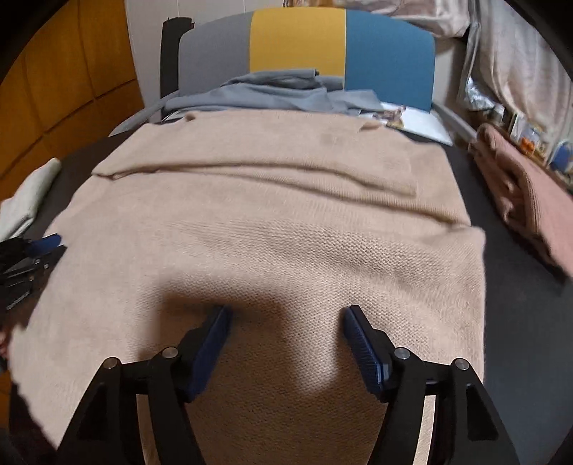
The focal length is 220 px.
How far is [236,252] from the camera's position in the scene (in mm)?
125

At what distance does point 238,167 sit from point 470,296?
0.667 feet

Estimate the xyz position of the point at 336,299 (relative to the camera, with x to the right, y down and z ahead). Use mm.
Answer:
(26, 25, 109)

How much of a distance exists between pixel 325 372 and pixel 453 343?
7.9 centimetres

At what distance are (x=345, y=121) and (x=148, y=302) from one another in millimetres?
295

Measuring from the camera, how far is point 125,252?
0.434 ft

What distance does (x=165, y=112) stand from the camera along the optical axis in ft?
2.311

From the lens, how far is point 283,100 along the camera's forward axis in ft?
1.850

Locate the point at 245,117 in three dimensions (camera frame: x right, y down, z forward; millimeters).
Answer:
(-53, -177, 249)

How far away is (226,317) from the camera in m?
0.103

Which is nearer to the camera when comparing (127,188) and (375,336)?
(375,336)

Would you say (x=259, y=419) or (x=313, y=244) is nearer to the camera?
(x=259, y=419)

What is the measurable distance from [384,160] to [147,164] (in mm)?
250

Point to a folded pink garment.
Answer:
(530, 200)

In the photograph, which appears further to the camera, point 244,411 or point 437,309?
point 437,309

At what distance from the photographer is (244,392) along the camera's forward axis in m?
0.086

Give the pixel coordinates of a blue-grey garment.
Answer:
(279, 93)

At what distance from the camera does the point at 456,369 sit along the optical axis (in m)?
0.056

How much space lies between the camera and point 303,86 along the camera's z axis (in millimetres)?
605
